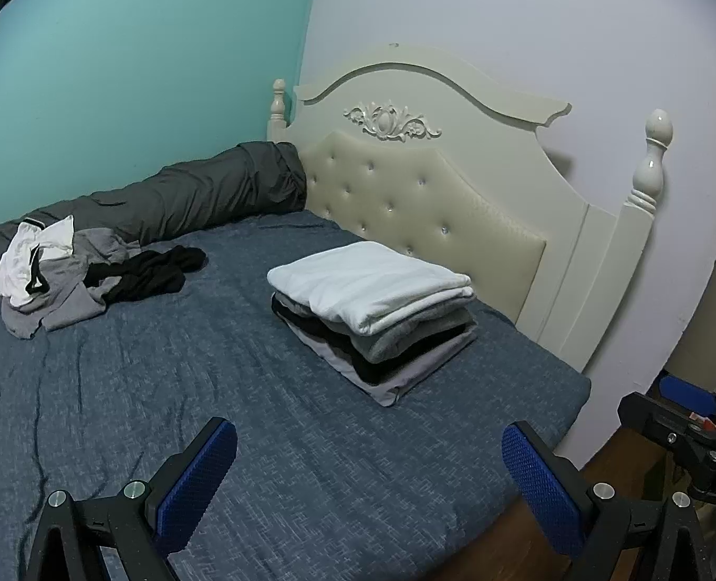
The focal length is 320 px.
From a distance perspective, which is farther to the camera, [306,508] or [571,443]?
[571,443]

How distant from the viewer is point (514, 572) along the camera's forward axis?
1.857 ft

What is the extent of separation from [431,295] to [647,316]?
0.52 meters

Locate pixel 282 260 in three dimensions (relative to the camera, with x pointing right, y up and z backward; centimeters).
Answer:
(-21.3, 8.9, -90.4)

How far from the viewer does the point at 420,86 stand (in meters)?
0.72

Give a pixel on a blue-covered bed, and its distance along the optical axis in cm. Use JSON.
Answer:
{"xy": [315, 471], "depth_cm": 37.1}

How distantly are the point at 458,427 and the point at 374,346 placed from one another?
182mm

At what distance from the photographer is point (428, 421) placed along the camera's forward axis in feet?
1.47

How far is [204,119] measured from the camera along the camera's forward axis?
1.12 m

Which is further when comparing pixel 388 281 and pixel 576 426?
pixel 576 426

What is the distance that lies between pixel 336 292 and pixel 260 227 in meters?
0.70

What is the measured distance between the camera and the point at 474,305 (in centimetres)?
71.8

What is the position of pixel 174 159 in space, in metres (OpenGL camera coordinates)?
(-0.766, 0.566, -1.119)

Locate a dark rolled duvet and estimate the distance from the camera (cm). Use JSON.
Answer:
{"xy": [157, 203], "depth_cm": 93.6}

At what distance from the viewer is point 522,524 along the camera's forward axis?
2.301ft

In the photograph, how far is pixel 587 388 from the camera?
1.660ft

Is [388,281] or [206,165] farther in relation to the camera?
[206,165]

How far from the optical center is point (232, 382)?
508 mm

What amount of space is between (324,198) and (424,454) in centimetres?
93.6
